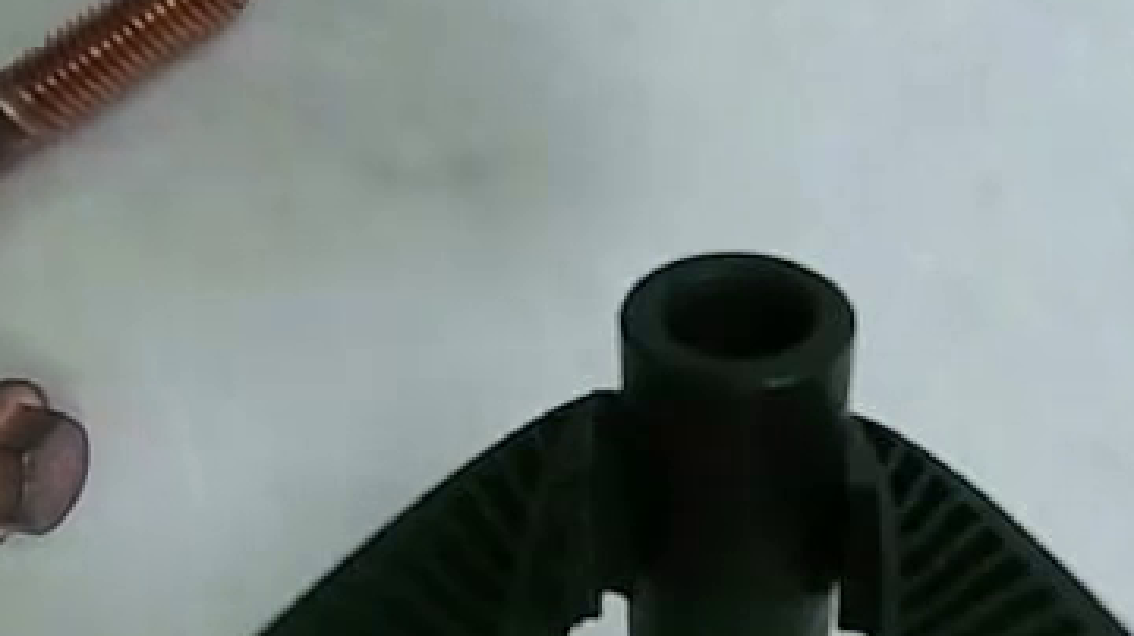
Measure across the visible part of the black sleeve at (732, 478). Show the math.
Physical size: about 2.1 cm
Endpoints: (623, 473), (859, 485)
Size in pixels = sqrt((859 - 623)^2 + (485 - 473)^2) = 236 px
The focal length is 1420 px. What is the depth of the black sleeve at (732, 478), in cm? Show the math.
Distance from the camera = focal length * physical size / size in pixels = 1420 * 2.1 / 236 = 12.6 cm
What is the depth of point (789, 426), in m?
0.119
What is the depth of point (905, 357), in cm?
17.8
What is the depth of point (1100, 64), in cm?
17.3
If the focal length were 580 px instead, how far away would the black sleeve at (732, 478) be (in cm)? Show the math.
Distance from the camera = focal length * physical size / size in pixels = 580 * 2.1 / 236 = 5.2 cm
